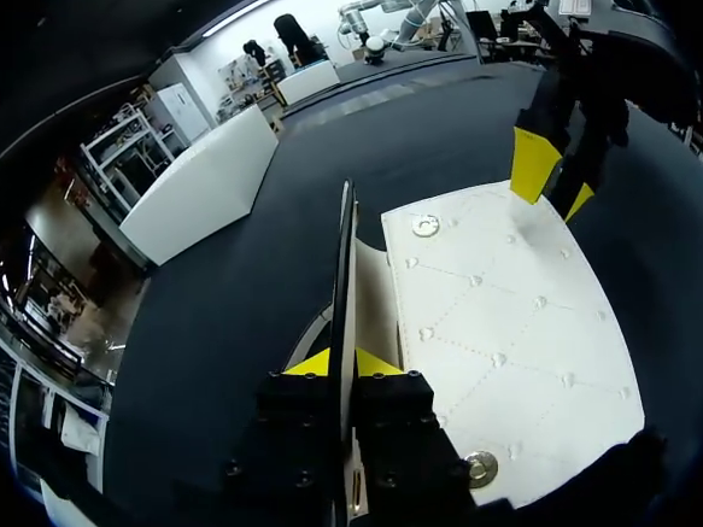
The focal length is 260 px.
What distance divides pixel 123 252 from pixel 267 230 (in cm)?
347.7

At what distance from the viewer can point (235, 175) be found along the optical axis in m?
0.42

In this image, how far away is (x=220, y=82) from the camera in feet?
12.84

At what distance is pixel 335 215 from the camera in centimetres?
33.1

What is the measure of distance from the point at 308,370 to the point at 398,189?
0.890ft

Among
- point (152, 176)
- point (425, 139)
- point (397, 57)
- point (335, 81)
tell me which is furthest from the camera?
point (152, 176)

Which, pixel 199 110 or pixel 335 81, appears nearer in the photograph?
pixel 335 81

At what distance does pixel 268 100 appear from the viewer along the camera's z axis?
14.222ft

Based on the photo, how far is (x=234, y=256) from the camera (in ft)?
1.21

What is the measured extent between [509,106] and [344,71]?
1.71 meters

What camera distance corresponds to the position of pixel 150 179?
2.75 m

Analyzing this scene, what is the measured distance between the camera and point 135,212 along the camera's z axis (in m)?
0.38

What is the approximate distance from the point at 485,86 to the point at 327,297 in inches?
26.45

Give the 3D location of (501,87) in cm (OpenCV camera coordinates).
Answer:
(39.1, -45.1, 45.6)

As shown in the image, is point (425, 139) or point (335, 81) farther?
point (335, 81)

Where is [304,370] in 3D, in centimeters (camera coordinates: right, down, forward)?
(-1.9, 4.5, 9.9)

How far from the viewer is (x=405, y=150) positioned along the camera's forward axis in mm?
379

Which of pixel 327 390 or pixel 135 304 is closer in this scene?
pixel 327 390

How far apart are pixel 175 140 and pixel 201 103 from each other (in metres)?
1.23

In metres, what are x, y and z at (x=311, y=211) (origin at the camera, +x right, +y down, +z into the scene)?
(-0.057, -0.075, 0.361)

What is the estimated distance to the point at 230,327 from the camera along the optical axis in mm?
272

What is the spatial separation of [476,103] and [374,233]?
1.392 feet

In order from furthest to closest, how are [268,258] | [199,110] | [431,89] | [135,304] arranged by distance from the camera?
[199,110], [135,304], [431,89], [268,258]
